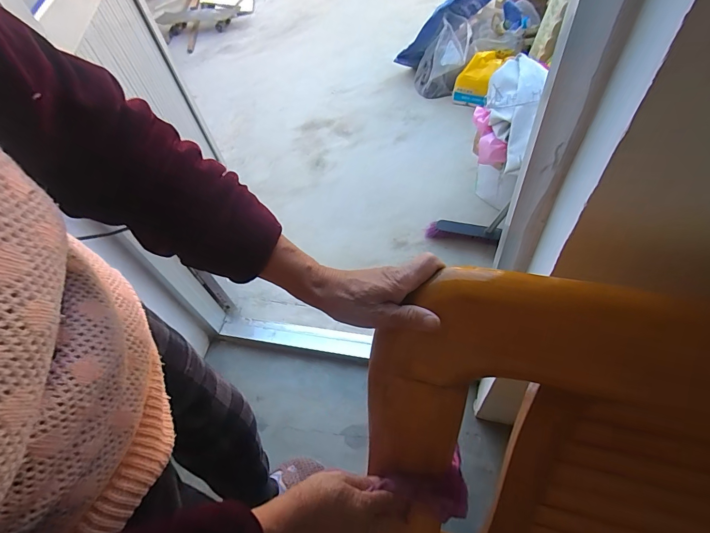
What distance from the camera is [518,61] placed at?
117.3 cm

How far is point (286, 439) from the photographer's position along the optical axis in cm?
103.2

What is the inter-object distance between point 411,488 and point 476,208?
1116 mm

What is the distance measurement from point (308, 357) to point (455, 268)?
891 millimetres

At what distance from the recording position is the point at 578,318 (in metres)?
0.314

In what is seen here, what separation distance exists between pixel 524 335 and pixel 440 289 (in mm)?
82

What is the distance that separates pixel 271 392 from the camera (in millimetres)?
1117

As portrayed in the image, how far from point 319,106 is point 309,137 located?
357mm

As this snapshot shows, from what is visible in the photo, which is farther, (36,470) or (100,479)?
(100,479)

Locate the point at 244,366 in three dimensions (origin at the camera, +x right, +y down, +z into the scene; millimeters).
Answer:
(-347, 314, 1169)

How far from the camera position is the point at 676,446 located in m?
0.370

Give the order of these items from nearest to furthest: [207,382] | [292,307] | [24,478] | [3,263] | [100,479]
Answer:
[3,263]
[24,478]
[100,479]
[207,382]
[292,307]

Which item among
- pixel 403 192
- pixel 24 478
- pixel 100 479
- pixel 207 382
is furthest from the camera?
pixel 403 192

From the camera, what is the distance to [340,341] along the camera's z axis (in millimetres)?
1138

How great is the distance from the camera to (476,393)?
1014 mm

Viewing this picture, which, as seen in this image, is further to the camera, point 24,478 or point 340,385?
point 340,385

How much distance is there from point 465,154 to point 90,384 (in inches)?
64.00

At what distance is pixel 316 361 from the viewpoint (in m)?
1.154

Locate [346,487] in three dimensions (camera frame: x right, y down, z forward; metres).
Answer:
(-0.010, 0.252, 0.424)

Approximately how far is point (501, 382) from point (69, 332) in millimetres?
922

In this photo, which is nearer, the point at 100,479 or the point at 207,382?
the point at 100,479

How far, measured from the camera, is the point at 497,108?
3.823 ft

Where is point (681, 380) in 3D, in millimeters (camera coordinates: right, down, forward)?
(264, 92, 299)
